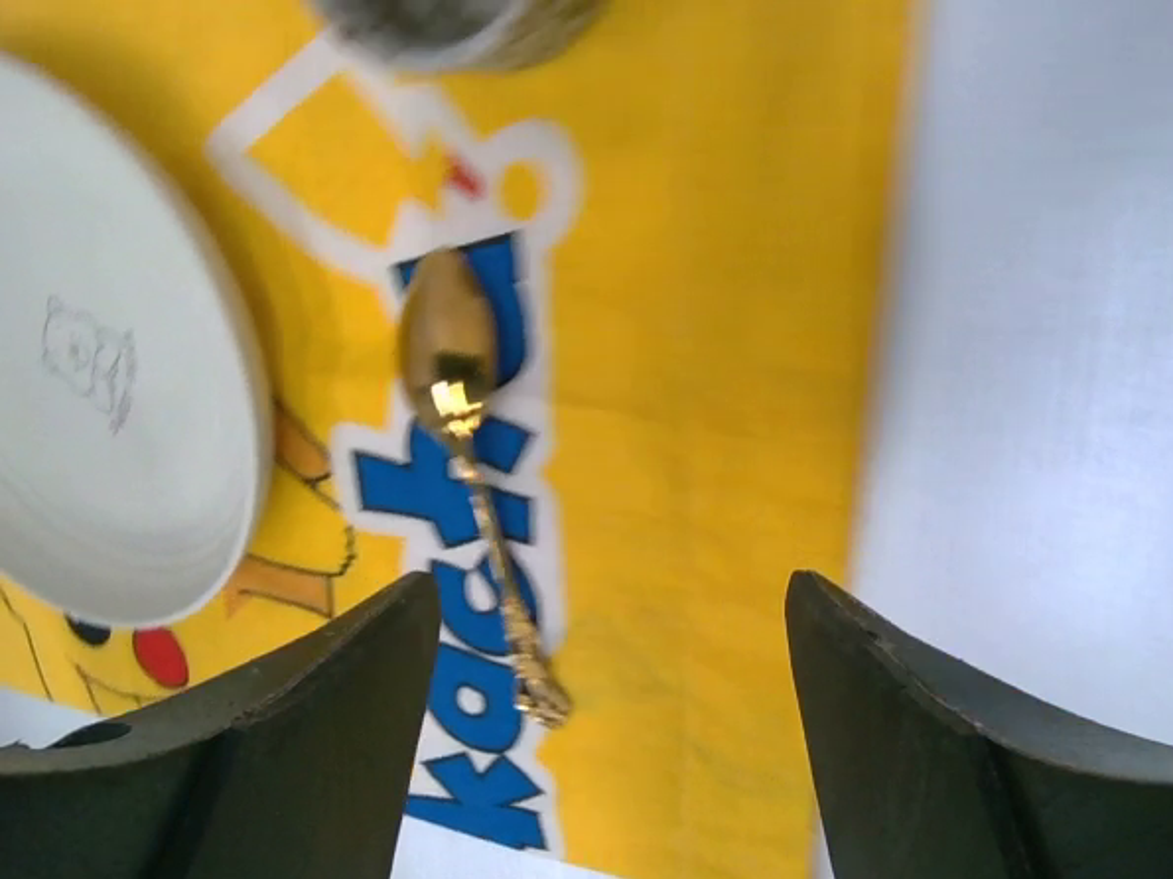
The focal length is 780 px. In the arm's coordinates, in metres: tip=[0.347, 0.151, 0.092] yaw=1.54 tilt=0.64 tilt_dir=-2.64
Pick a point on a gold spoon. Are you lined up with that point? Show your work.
Gold spoon: at (448, 324)
Spot straight below the gripper: (708, 469)
Offset right in the image ~ -0.078 m
Offset up in the image ~ 0.036 m
Image right, in the arm's axes = (cos(yaw), sin(yaw)) = (cos(1.54), sin(1.54)) = (0.031, 1.000)
Image up, in the arm's axes = (-sin(yaw), cos(yaw)) = (-1.000, 0.031)
Move = offset right * image right + offset up * image up = -0.078 * (0.031, 1.000) + 0.036 * (-1.000, 0.031) = (-0.038, -0.077) m
Goal = tip + move = (0.347, 0.151) + (-0.038, -0.077) = (0.309, 0.074) m
Length of the move = sqrt((-0.038)**2 + (-0.077)**2) = 0.086 m
Lined up (within 0.02 m)? 0.086 >= 0.02, so no
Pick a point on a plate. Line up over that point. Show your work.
Plate: at (133, 383)
Spot straight below the gripper: (708, 469)
Offset right in the image ~ -0.213 m
Offset up in the image ~ 0.007 m
Image right, in the arm's axes = (cos(yaw), sin(yaw)) = (cos(1.54), sin(1.54)) = (0.031, 1.000)
Image up, in the arm's axes = (-sin(yaw), cos(yaw)) = (-1.000, 0.031)
Move = offset right * image right + offset up * image up = -0.213 * (0.031, 1.000) + 0.007 * (-1.000, 0.031) = (-0.014, -0.213) m
Goal = tip + move = (0.347, 0.151) + (-0.014, -0.213) = (0.333, -0.062) m
Length of the move = sqrt((-0.014)**2 + (-0.213)**2) = 0.213 m
Already lined up (within 0.02 m)? 0.213 >= 0.02, so no
